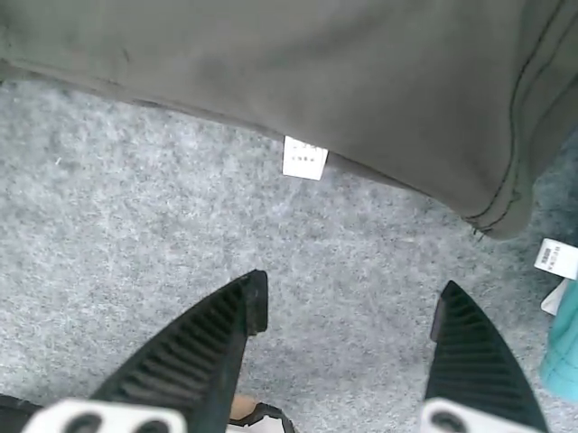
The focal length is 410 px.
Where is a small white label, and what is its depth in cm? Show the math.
Position in the image: (304, 157)
Opposite edges: (283, 155), (325, 162)
Apparent size = sqrt((325 - 283)^2 + (162 - 155)^2) = 43 px
Actual size: about 1.6 cm
Depth = focal length * actual size / apparent size = 410 * 1.6 / 43 = 15.3 cm
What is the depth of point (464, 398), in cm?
8.1
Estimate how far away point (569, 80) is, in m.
0.142
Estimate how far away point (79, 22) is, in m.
0.141
